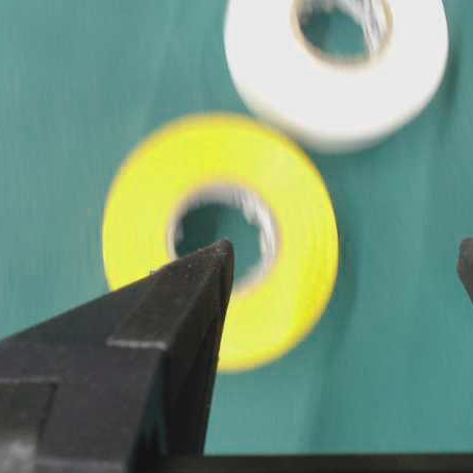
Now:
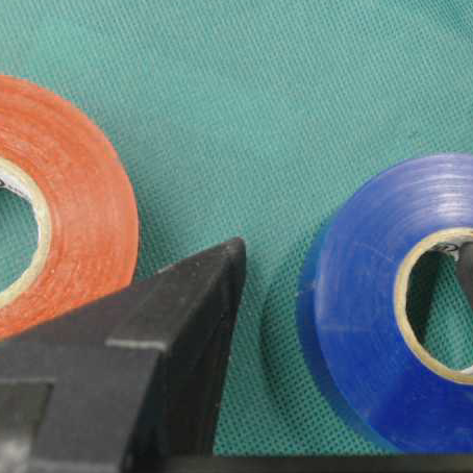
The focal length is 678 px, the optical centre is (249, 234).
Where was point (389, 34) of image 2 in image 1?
out of view
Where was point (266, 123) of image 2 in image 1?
out of view
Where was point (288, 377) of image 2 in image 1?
out of view
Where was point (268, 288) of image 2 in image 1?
out of view
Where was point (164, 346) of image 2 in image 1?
on the gripper
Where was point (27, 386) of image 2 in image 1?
on the gripper
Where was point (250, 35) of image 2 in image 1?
out of view
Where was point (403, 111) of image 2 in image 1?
out of view
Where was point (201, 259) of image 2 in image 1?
on the gripper
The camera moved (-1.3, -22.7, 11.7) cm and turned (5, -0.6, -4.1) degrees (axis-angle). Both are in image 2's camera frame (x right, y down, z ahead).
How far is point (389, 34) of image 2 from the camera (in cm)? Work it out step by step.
Match in image 1: out of view, so can't triangulate
Estimated depth ≈ 19.6 cm
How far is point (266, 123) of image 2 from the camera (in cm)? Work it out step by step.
Match in image 1: out of view, so can't triangulate
Estimated depth ≈ 18.3 cm
